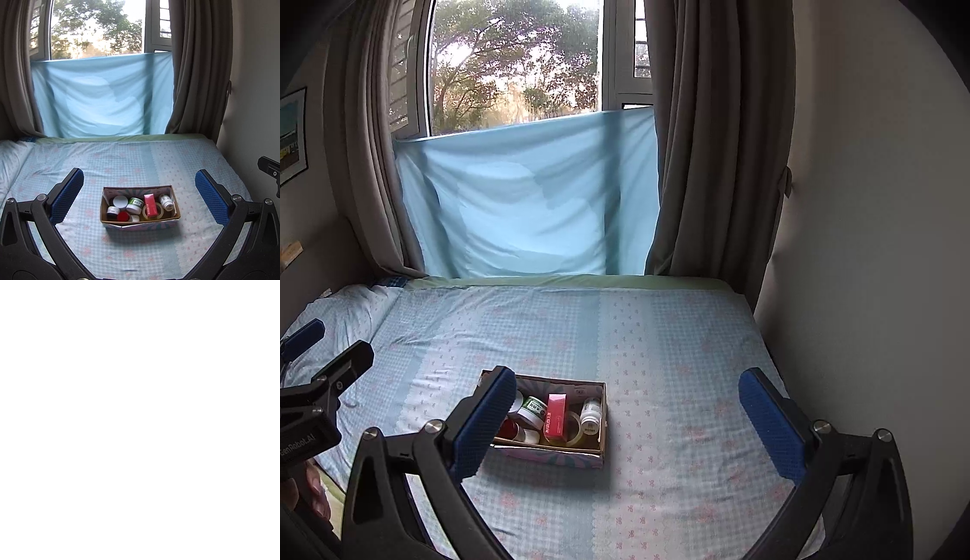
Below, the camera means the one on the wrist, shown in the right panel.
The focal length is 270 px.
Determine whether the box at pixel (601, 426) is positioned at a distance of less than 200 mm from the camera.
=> no
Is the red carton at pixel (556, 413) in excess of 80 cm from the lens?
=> no
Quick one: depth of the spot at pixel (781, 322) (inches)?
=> 34.8 in
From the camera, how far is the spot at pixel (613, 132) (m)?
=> 0.895 m
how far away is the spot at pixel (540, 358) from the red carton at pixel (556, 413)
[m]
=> 0.245 m
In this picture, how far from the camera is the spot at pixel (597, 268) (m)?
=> 1.303 m
